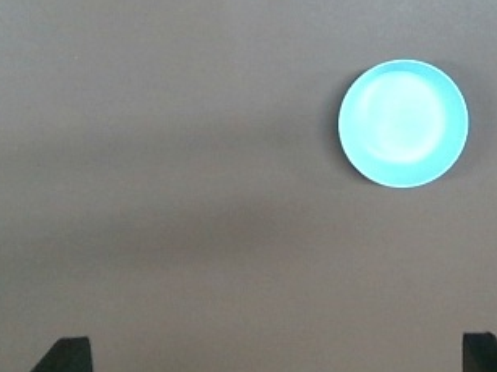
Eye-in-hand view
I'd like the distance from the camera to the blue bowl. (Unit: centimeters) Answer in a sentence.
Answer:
As far as I can tell, the blue bowl is 61.1 cm from the camera.
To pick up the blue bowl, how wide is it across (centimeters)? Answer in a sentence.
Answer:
The width across the blue bowl works out to 12.3 cm.
